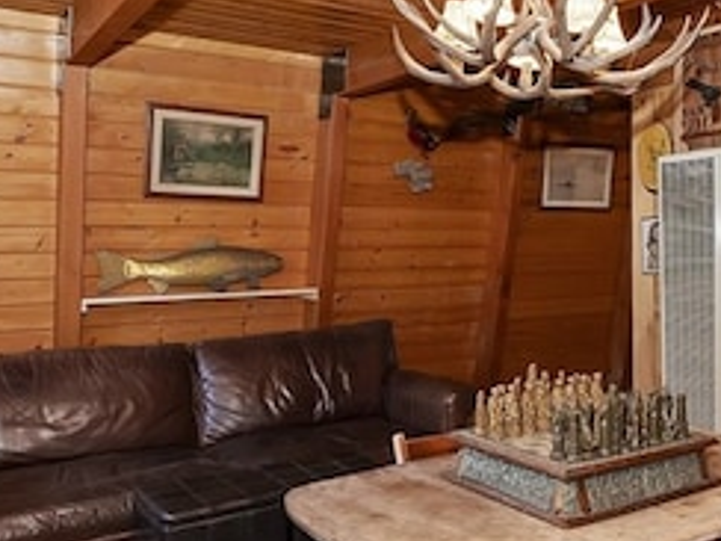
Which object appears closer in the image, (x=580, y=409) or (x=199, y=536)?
(x=580, y=409)

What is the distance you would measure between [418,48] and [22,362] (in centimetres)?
218

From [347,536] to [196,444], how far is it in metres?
2.41

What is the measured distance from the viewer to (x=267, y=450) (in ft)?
13.2

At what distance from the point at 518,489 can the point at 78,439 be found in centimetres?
254

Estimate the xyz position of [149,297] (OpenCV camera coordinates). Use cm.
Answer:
(-101, 13, 489)

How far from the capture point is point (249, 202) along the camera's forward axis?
503cm

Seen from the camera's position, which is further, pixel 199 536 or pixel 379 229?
pixel 379 229

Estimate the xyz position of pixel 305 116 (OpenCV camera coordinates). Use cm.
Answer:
(-26, -84, 498)

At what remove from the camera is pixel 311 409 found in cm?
453

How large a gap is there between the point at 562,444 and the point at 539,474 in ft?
0.31

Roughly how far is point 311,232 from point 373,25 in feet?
4.71

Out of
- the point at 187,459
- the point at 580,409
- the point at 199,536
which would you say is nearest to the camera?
the point at 580,409

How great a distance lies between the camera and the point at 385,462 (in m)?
3.81

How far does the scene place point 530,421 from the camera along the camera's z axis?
2.34 meters

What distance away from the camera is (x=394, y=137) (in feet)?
16.9

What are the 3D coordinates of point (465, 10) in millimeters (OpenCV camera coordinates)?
(287, -702, 2331)

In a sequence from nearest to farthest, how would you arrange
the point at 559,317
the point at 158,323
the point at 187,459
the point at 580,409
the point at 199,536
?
the point at 580,409, the point at 199,536, the point at 187,459, the point at 158,323, the point at 559,317

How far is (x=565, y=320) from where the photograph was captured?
6.36 meters

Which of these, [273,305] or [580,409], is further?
[273,305]

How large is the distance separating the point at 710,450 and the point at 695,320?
1316 mm

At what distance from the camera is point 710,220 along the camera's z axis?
3533 mm

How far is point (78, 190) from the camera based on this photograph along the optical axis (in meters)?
4.63
